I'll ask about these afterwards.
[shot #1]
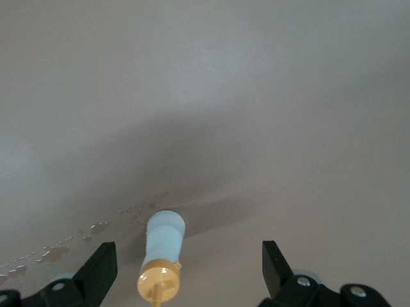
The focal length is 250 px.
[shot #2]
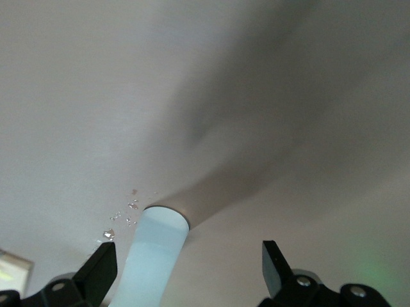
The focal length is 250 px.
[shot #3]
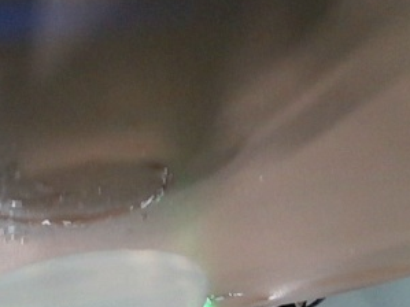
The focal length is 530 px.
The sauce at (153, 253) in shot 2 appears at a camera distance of 0.28 m.
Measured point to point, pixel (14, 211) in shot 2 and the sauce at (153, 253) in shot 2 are 0.30 m apart.
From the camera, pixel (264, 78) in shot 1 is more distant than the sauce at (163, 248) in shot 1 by 0.09 m.
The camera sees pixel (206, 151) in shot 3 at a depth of 0.14 m.
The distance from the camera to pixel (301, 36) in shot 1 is 0.42 m.
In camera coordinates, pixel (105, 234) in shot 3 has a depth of 0.20 m.
